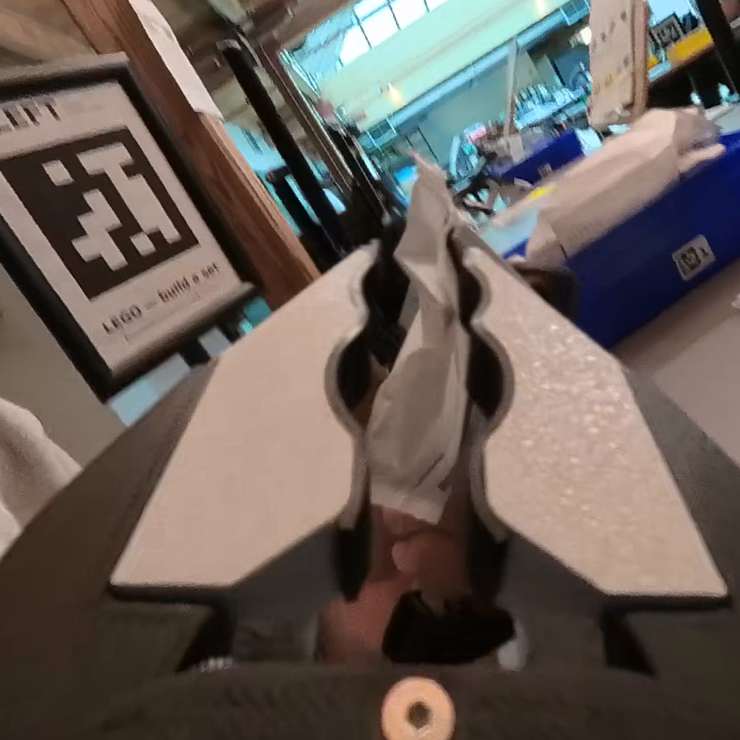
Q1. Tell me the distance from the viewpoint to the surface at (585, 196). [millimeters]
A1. ~528 millimetres

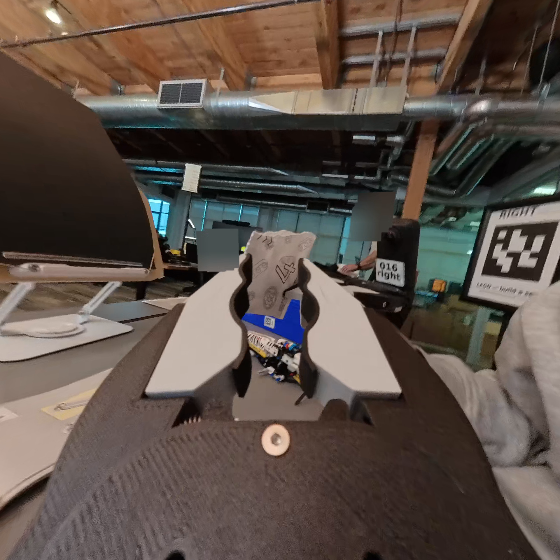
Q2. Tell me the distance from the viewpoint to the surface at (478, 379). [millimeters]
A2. ~310 millimetres

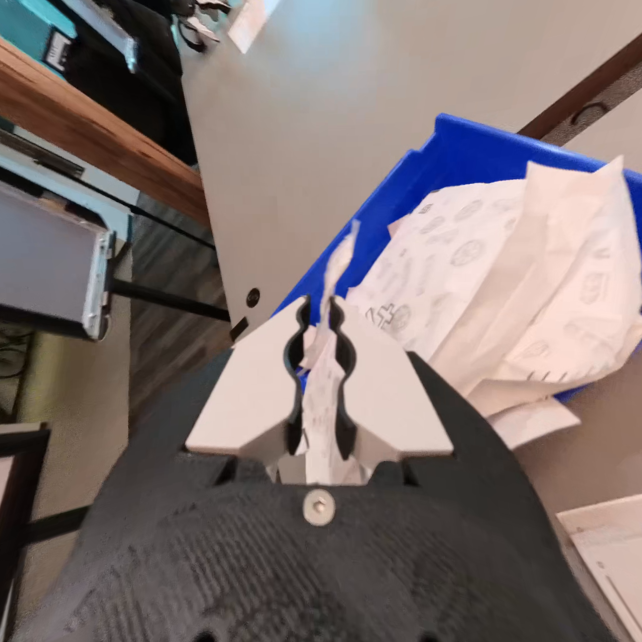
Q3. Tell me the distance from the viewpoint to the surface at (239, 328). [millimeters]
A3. ~455 millimetres

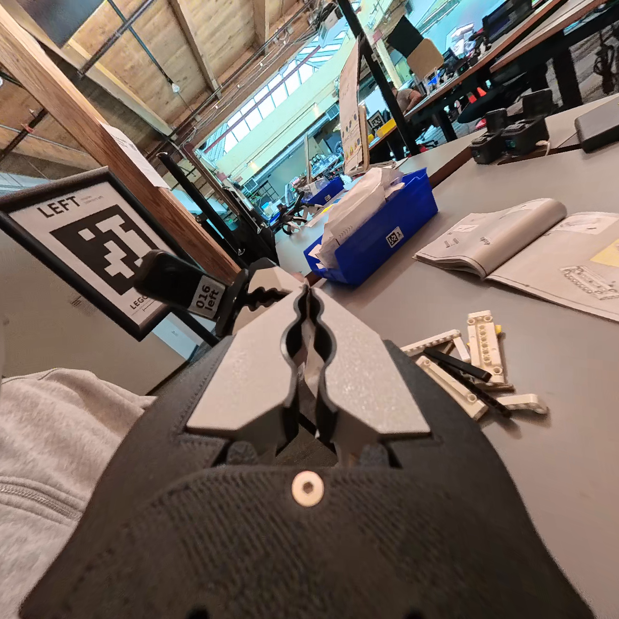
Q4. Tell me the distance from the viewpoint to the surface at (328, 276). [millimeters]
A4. ~641 millimetres

